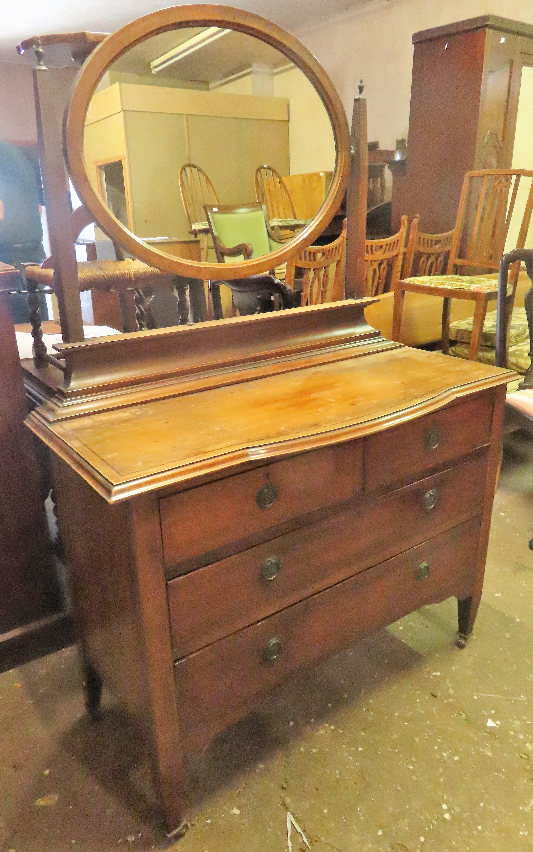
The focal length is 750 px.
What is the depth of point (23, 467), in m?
1.748
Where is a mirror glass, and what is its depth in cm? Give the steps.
Pixel: (209, 144)
Endpoints: (94, 94), (325, 195)
Span in pixels = √((325 - 94)² + (195 - 94)²) = 252 px
Physical span ≈ 58.8 cm
Distance from the camera = focal length × physical span / span in pixels = 750 × 58.8 / 252 = 175.0 cm
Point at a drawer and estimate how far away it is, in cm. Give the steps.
Pixel: (317, 557)
Endpoints: (172, 624), (484, 480)
Span in pixels = √((484 - 172)² + (624 - 480)²) = 344 px
Physical span ≈ 67.4 cm
Distance from the camera = focal length × physical span / span in pixels = 750 × 67.4 / 344 = 146.9 cm
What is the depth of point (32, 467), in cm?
176.2
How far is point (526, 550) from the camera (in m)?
2.350
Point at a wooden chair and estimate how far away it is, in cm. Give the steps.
Pixel: (524, 392)
Endpoints: (511, 251), (531, 548)
Span in pixels = √((531 - 511)² + (548 - 251)²) = 298 px
Physical span ≈ 92.8 cm
Distance from the camera = focal length × physical span / span in pixels = 750 × 92.8 / 298 = 233.6 cm
